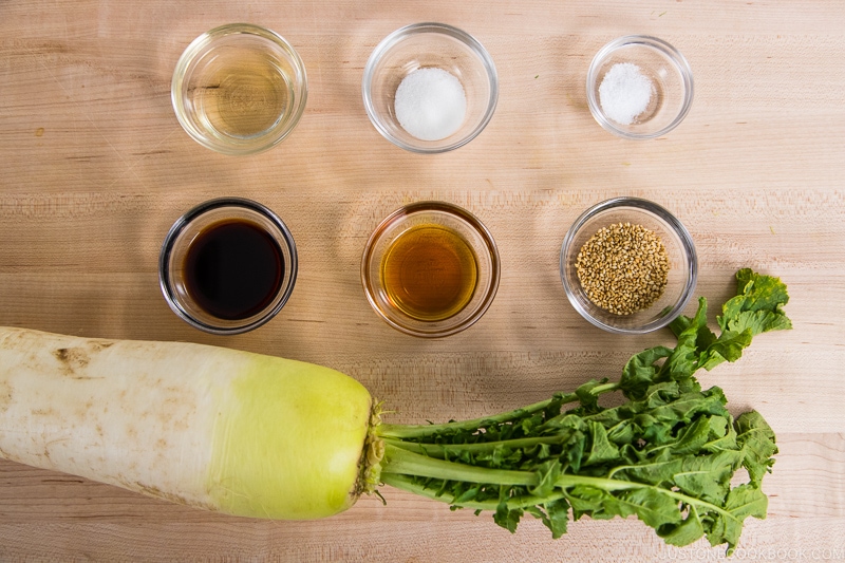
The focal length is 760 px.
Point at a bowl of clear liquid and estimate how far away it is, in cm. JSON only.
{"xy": [239, 89], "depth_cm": 37.7}
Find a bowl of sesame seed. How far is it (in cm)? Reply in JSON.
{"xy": [628, 265], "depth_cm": 36.4}
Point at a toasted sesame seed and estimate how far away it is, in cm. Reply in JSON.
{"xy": [625, 267], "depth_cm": 36.5}
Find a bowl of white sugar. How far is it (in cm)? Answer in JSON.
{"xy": [430, 88], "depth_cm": 36.6}
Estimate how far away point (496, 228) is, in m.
0.366
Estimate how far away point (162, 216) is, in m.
0.366
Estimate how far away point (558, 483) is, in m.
0.286
